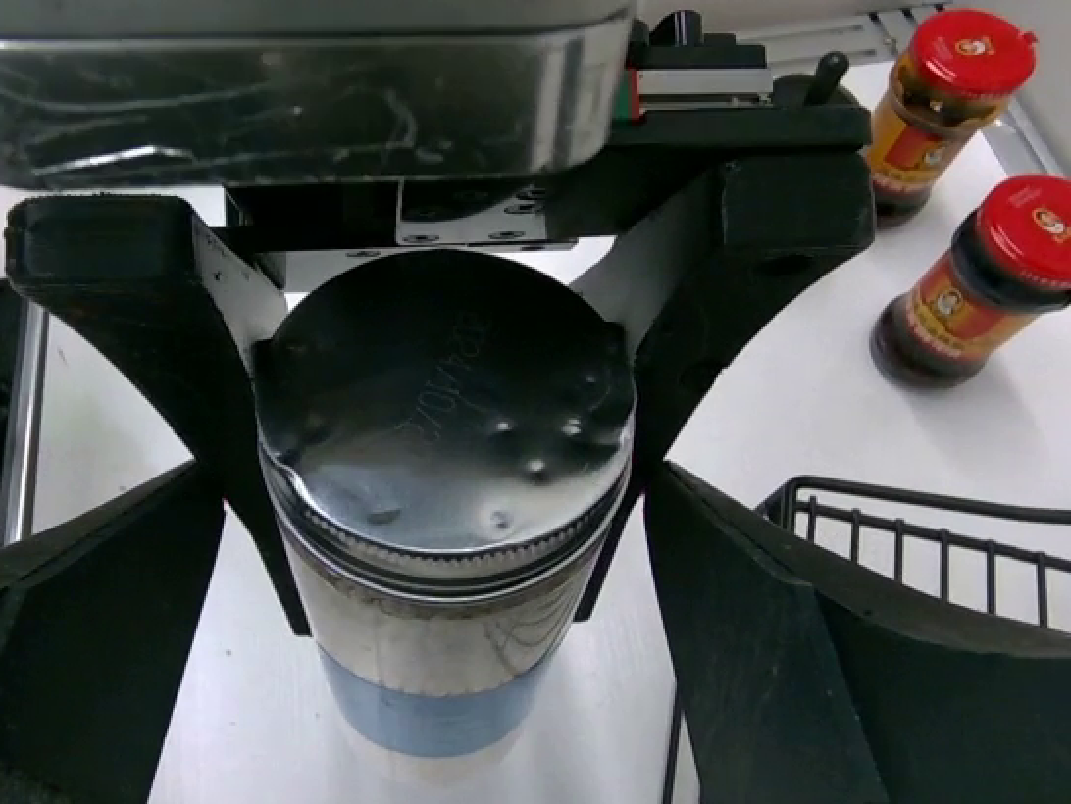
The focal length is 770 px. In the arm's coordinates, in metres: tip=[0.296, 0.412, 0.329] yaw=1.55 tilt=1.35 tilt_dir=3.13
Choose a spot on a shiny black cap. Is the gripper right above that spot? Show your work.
Shiny black cap: pixel (440, 483)
Spot straight below the gripper: (430, 477)
Gap right in the picture ≈ 0.004 m
Gap up in the picture ≈ -0.015 m
Picture right, in the arm's axes = (cos(yaw), sin(yaw)) = (cos(1.55), sin(1.55)) = (0.021, 1.000)
Picture up, in the arm's axes = (-sin(yaw), cos(yaw)) = (-1.000, 0.021)
Move = gap right × picture right + gap up × picture up = 0.004 × (0.021, 1.000) + (-0.015) × (-1.000, 0.021) = (0.015, 0.004) m
Target = tip + move = (0.296, 0.412) + (0.015, 0.004) = (0.311, 0.416) m
Distance to move = √(0.015² + 0.004²) = 0.016 m
Lined up (within 0.02 m)? 0.016 < 0.02, so yes
